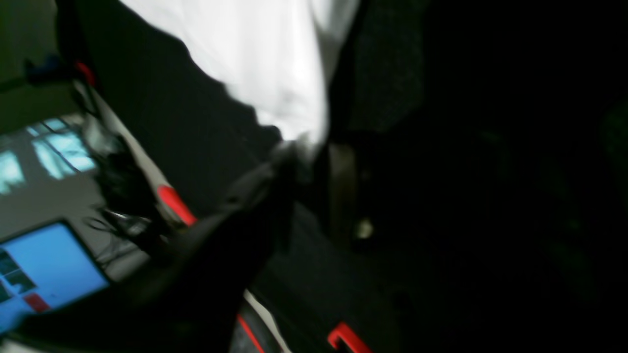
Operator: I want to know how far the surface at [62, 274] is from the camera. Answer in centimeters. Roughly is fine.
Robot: ~76 centimeters
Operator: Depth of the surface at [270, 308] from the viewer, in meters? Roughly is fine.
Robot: ~0.30 meters
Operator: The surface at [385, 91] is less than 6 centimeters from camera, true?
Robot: no
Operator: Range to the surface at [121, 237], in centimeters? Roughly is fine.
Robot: ~54 centimeters
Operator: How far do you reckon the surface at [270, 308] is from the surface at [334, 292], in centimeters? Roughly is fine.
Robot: ~16 centimeters
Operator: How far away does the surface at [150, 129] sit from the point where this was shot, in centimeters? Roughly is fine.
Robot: ~33 centimeters
